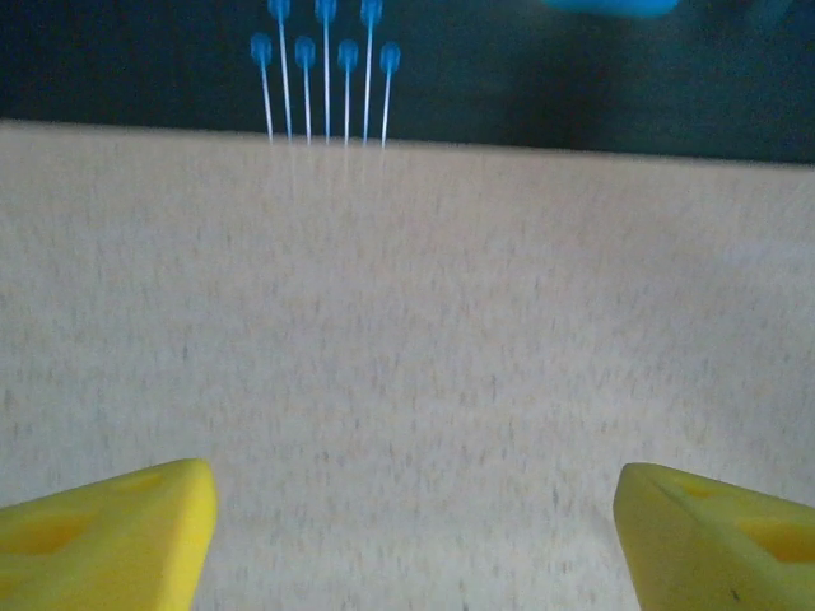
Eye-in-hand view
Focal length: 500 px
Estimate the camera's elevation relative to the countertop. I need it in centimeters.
30.0
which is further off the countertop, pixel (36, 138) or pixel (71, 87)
pixel (71, 87)
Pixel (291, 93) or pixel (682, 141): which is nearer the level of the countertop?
pixel (682, 141)
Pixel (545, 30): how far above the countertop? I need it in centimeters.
11.8
